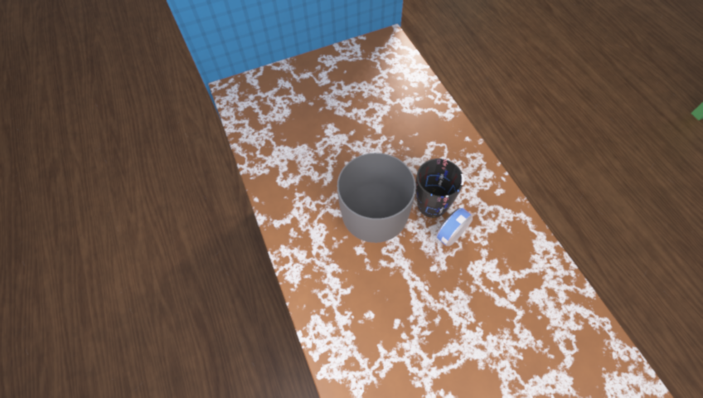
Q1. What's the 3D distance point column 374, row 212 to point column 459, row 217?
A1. about 19.8 cm

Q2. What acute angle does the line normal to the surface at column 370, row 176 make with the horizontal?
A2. about 3°

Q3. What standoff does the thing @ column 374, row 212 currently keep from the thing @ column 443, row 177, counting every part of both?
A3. about 0.6 cm

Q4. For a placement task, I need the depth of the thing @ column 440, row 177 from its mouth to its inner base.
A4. about 11.2 cm

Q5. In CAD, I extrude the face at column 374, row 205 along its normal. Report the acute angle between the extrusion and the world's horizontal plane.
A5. about 90°

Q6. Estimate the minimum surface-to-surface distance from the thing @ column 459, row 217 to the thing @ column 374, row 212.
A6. about 6.9 cm

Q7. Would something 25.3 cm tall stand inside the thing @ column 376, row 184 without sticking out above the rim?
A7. no

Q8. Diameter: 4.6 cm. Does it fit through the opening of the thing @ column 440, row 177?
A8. yes

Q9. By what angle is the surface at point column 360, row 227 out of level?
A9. about 88°

